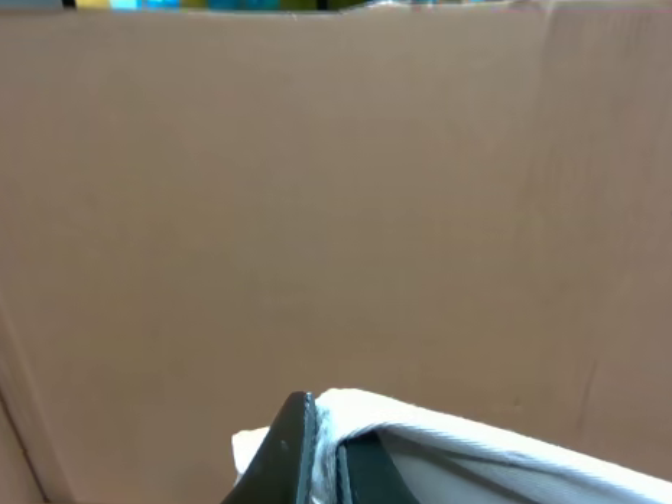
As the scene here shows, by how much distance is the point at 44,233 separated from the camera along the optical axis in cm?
57.3

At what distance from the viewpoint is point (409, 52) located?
0.479 m

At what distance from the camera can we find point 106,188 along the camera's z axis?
0.548m

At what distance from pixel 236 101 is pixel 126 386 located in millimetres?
442

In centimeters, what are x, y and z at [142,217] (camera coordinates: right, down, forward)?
(-23.4, -4.2, 56.2)

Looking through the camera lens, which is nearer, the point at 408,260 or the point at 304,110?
the point at 304,110

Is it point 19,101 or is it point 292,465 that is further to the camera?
point 19,101

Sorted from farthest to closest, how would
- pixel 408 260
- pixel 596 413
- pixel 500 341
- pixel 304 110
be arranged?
pixel 596 413 > pixel 500 341 > pixel 408 260 > pixel 304 110

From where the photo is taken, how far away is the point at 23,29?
475 millimetres

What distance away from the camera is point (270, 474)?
62 millimetres

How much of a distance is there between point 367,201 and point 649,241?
0.342 metres

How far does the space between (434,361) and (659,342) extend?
29.7cm

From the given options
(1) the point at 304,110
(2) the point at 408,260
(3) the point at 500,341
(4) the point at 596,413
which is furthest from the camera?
(4) the point at 596,413

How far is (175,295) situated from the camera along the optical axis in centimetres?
60.8

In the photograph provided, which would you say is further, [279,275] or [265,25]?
[279,275]

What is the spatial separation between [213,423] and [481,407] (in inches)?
15.59

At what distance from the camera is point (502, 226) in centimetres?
55.8

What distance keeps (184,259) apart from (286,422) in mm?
539

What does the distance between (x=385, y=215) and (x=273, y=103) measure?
7.05 inches

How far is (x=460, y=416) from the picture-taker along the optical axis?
2.236 ft

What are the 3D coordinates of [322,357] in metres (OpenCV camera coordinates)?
(-0.018, 0.144, 0.644)

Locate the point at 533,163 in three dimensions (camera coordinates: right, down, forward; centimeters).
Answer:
(22.1, -9.9, 52.7)

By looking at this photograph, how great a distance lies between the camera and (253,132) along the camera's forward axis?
0.516 m
